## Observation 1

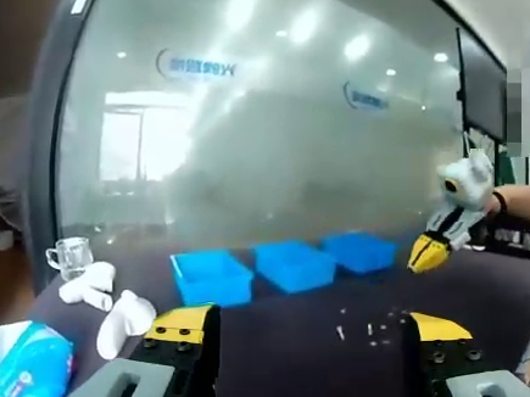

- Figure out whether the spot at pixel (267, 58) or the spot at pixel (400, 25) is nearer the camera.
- the spot at pixel (267, 58)
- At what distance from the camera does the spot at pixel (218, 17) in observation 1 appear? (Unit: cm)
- 65.8 cm
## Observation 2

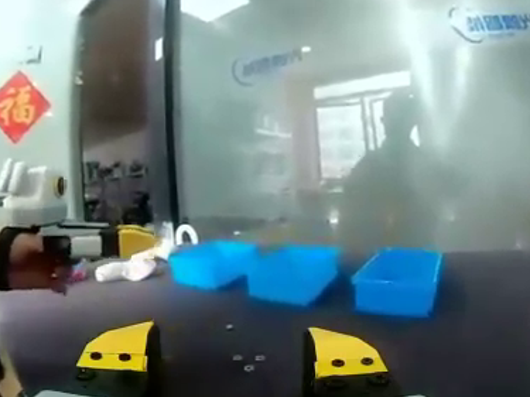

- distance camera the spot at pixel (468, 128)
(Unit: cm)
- 53.3 cm
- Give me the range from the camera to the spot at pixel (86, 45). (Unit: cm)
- 150.6 cm
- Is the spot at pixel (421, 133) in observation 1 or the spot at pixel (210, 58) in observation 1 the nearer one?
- the spot at pixel (210, 58) in observation 1
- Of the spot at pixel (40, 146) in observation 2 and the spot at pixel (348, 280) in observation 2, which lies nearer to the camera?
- the spot at pixel (348, 280) in observation 2
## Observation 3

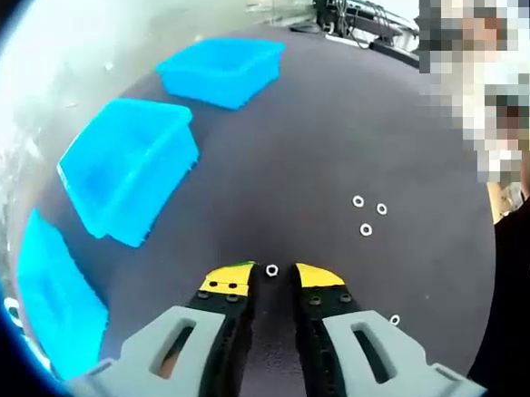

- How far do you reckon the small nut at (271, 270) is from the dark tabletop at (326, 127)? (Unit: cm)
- 16.1 cm
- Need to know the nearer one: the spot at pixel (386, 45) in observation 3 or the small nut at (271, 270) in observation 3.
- the small nut at (271, 270) in observation 3
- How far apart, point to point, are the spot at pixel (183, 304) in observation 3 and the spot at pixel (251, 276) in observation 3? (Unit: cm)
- 6.6 cm
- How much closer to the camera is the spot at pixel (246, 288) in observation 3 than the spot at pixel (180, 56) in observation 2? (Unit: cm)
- 90.9 cm
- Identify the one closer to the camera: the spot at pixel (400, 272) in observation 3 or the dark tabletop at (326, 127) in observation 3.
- the spot at pixel (400, 272) in observation 3
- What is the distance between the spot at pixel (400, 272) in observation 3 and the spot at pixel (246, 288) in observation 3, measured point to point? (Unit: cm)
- 12.3 cm
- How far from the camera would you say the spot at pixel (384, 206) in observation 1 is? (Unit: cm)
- 97.0 cm
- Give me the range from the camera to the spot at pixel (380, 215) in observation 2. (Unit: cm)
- 67.7 cm
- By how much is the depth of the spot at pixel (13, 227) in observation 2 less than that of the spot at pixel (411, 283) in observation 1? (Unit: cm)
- 20.3 cm
